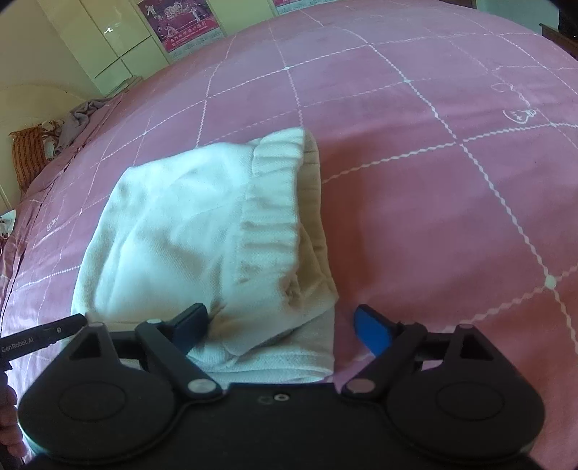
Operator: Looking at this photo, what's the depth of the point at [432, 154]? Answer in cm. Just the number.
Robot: 20.0
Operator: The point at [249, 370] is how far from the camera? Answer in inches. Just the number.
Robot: 5.0
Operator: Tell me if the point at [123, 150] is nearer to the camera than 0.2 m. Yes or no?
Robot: no
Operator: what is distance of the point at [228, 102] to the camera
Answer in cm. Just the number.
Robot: 39.1
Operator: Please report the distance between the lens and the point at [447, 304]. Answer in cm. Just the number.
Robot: 13.8
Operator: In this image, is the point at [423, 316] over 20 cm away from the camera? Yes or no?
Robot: no
